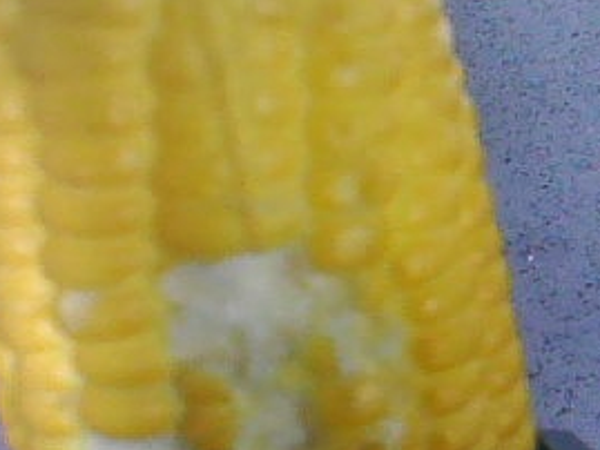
Which is further into the scene, pixel (574, 50) or pixel (262, 319)? pixel (574, 50)
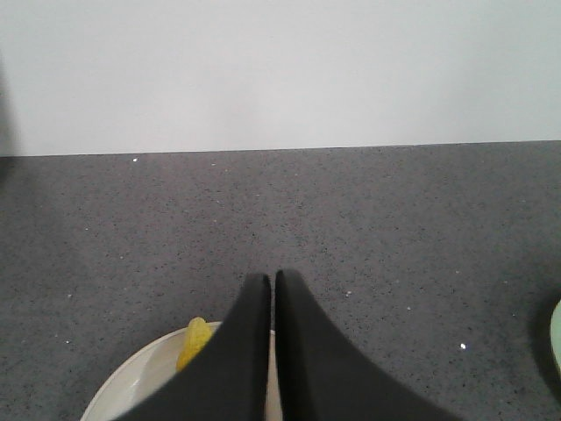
Which is further into the scene, pixel (258, 127) or pixel (75, 43)? pixel (258, 127)
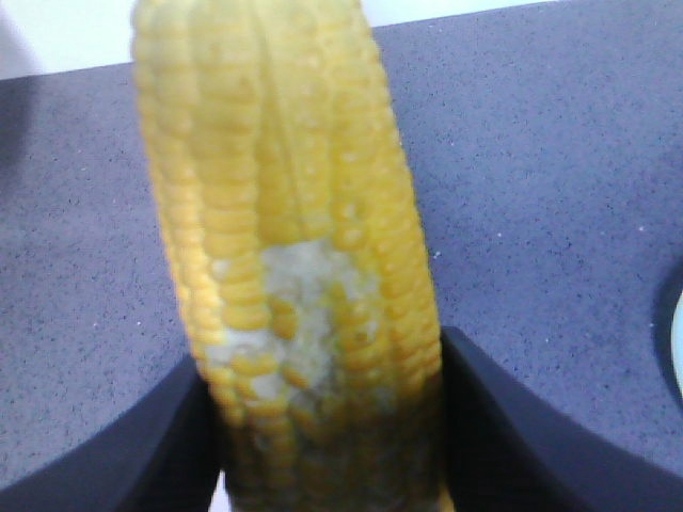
Which is further into the scene, pixel (592, 293) or pixel (276, 476)? pixel (592, 293)
